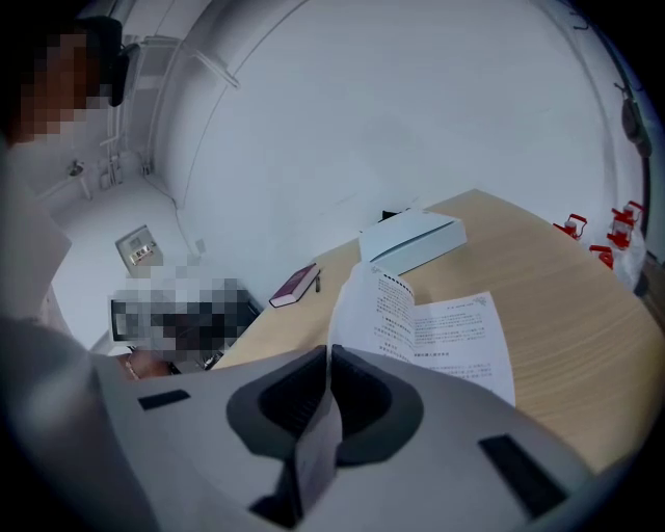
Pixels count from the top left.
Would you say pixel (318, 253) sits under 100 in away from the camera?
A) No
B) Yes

B) Yes

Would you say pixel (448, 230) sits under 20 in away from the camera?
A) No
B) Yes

B) Yes

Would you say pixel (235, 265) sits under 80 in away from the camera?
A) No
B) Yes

B) Yes

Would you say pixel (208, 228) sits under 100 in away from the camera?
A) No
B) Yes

B) Yes

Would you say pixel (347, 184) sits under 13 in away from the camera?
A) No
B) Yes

A) No

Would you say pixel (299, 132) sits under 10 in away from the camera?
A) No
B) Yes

A) No

